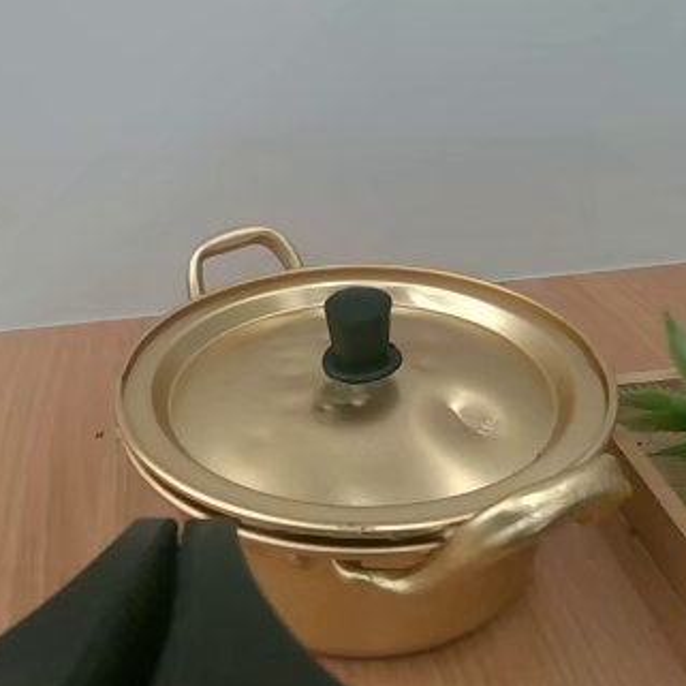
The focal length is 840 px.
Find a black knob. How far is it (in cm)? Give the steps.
Position in the image: (360, 355)
Edges: (362, 287), (362, 381)
Span in the image = 381 - 287 = 94 px
True span: about 3.2 cm
Distance from the camera = focal length * true span / span in the image = 840 * 3.2 / 94 = 28.6 cm
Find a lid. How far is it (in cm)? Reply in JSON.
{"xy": [379, 402], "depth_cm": 27.1}
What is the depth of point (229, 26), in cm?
41.7
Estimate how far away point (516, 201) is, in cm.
48.5
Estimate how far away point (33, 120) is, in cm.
43.1
